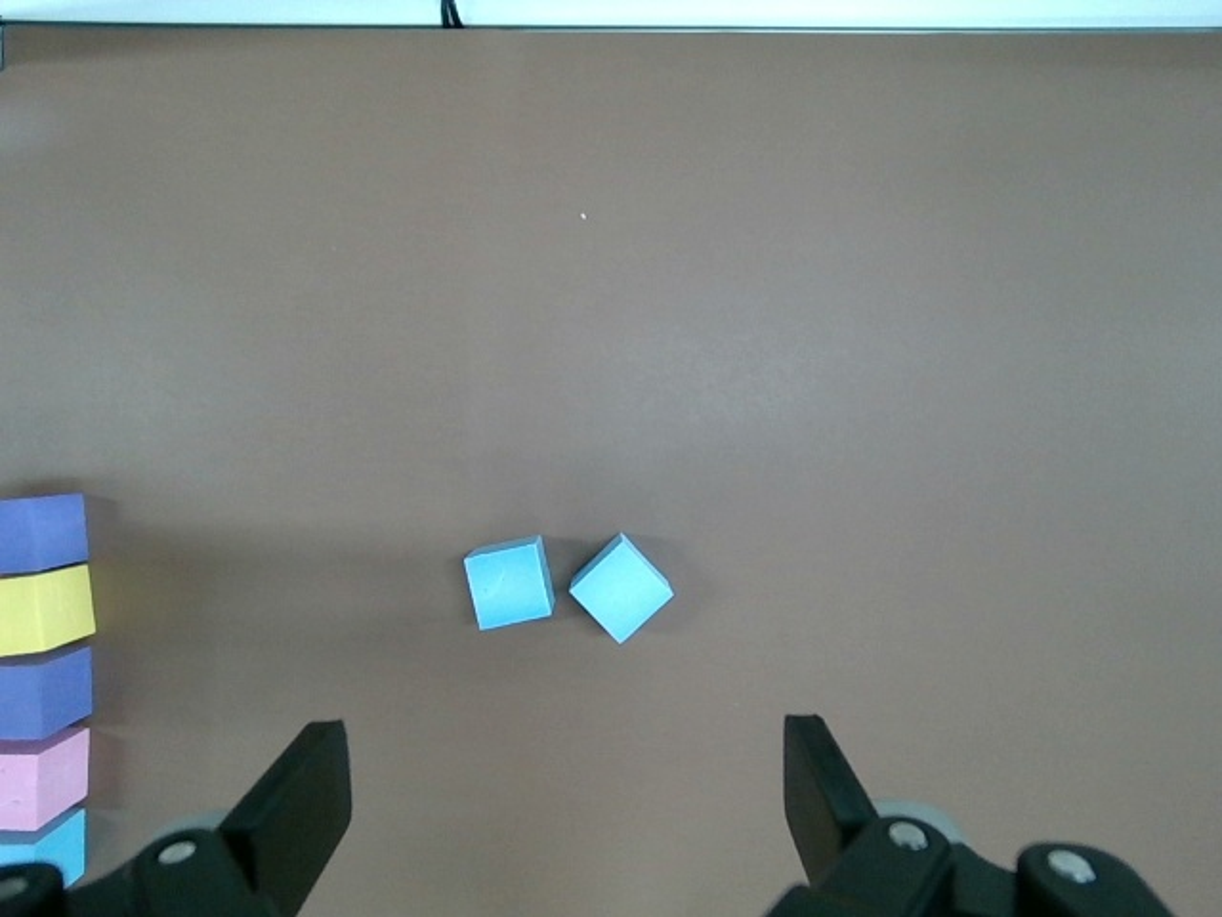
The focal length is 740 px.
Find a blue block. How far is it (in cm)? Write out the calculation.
Pixel: (617, 587)
Edge pixels: (594, 560), (647, 617)
Size in pixels = √((647 - 594)² + (617 - 560)²) = 78 px
Physical size ≈ 6.4 cm
Distance from the camera = focal length · physical size / size in pixels = 740 · 6.4 / 78 = 60.7 cm
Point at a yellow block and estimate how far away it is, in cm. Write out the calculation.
Pixel: (44, 606)
Edge pixels: (39, 573), (49, 647)
Size in pixels = √((49 - 39)² + (647 - 573)²) = 75 px
Physical size ≈ 6.2 cm
Distance from the camera = focal length · physical size / size in pixels = 740 · 6.2 / 75 = 61.2 cm
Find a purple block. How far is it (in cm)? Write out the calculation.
Pixel: (48, 686)
Edge pixels: (45, 654), (45, 738)
Size in pixels = 738 - 654 = 84 px
Physical size ≈ 6.7 cm
Distance from the camera = focal length · physical size / size in pixels = 740 · 6.7 / 84 = 59.0 cm
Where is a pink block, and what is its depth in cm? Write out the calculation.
Pixel: (44, 774)
Edge pixels: (44, 740), (44, 824)
Size in pixels = 824 - 740 = 84 px
Physical size ≈ 6.9 cm
Distance from the camera = focal length · physical size / size in pixels = 740 · 6.9 / 84 = 60.8 cm
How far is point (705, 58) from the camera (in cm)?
63.6
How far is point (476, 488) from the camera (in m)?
0.649
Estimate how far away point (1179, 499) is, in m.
0.647
